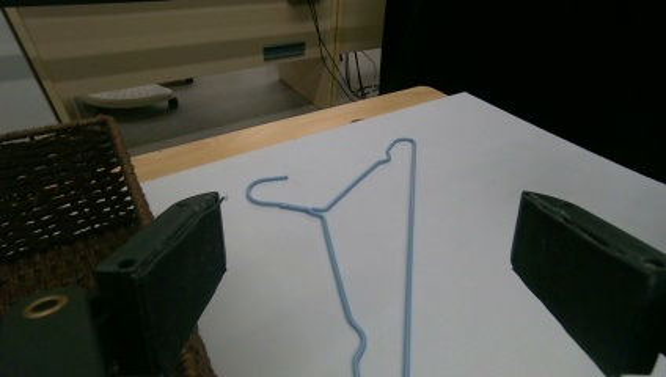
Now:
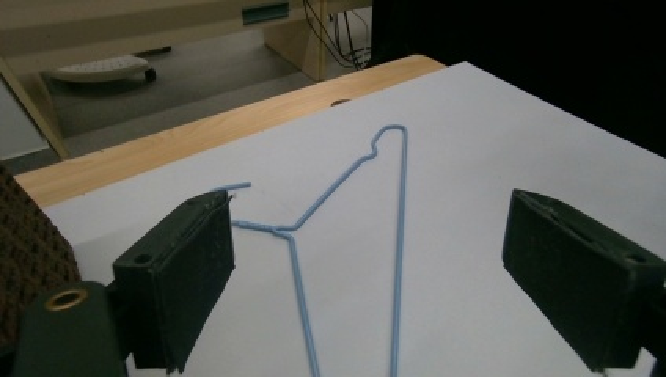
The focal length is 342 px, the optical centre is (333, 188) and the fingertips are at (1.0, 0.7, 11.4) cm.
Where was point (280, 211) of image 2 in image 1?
[313, 197]
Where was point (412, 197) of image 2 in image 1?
[421, 192]
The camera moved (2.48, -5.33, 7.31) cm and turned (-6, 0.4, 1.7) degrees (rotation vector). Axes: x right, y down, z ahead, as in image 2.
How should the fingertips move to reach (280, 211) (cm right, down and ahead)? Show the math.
Match in image 1: (313, 197)
Lens distortion: small
Without the rotation = (313, 197) rotated by (6, -0.4, -1.7) degrees = (310, 162)
Shift in y = 162 - 211 = -49 px
Pixels from centre = 162 - 188 = -26 px
Depth = (focal length · move down - pixels from centre · move ahead) / shift = (342 · (-5.33) - (-26) · 7.31) / (-49) = (-1822.86 - (-190.06)) / (-49) = -1632.8 / (-49) = 33.3 cm
Right of the camera = (x - centre x) · depth / focal length = (280 - 333) · 33.3 / 342 = -5.2 cm
Down from the camera = (y - centre y) · depth / focal length = (211 - 188) · 33.3 / 342 = 2.2 cm
From the fingertips = (right, down, depth) - fingertips = (-5.2, 2.2, 33.3) - (1.0, 0.7, 11.4) = (-6.2, 1.5, 21.9) cm
Would the fingertips close on that exact spot? no
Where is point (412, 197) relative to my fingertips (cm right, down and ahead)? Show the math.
Match in image 1: (421, 192)
Lens distortion: small
Without the rotation = (421, 192) rotated by (6, -0.4, -1.7) degrees = (418, 154)
Shift in y = 154 - 197 = -43 px
Pixels from centre = 154 - 188 = -34 px
Depth = (focal length · move down - pixels from centre · move ahead) / shift = (342 · (-5.33) - (-34) · 7.31) / (-43) = (-1822.86 - (-248.54)) / (-43) = -1574.32 / (-43) = 36.6 cm
Right of the camera = (x - centre x) · depth / focal length = (412 - 333) · 36.6 / 342 = 8.5 cm
Down from the camera = (y - centre y) · depth / focal length = (197 - 188) · 36.6 / 342 = 1.0 cm
From the fingertips = (right, down, depth) - fingertips = (8.5, 1.0, 36.6) - (1.0, 0.7, 11.4) = (7.5, 0.3, 25.2) cm
Would the fingertips close on that exact spot? no
